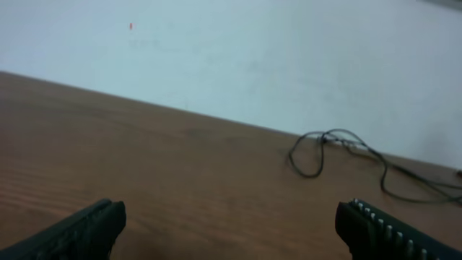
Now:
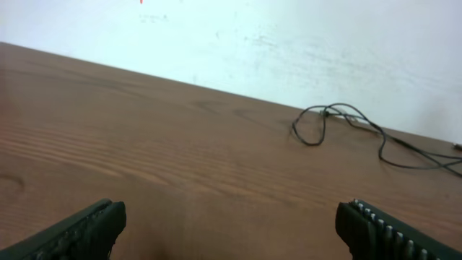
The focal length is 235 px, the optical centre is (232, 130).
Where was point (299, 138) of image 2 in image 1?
[295, 169]
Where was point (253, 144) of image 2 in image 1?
[246, 177]
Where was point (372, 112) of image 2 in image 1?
[371, 138]
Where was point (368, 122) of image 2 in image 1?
[367, 148]
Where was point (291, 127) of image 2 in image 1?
[288, 157]
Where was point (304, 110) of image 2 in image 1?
[301, 136]
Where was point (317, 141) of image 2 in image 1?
[315, 172]
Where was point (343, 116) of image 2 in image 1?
[340, 142]
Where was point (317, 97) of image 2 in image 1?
[314, 122]
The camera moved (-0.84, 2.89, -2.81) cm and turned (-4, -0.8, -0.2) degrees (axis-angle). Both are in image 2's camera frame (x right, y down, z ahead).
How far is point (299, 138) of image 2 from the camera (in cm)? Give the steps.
Same point in image 1: (295, 169)
Lens distortion: small
With the camera's turn undone = (295, 169) rotated by (4, 0.8, 0.2) degrees = (298, 153)
Parallax in y = 153 − 138 = 15 px
Pixels from centre = 153 − 130 = 23 px
Depth = (focal length × move down − pixels from centre × move ahead) / parallax = (235 × 2.89 − 23 × (-2.81)) / 15 = (679.15 − (-64.63)) / 15 = 743.78 / 15 = 49.6 cm
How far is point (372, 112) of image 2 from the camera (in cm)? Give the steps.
Same point in image 1: (371, 138)
Lens distortion: small
With the camera's turn undone = (371, 138) rotated by (4, 0.8, 0.2) degrees = (375, 122)
Parallax in y = 122 − 112 = 10 px
Pixels from centre = 122 − 130 = -8 px
Depth = (focal length × move down − pixels from centre × move ahead) / parallax = (235 × 2.89 − (-8) × (-2.81)) / 10 = (679.15 − 22.48) / 10 = 656.67 / 10 = 65.7 cm
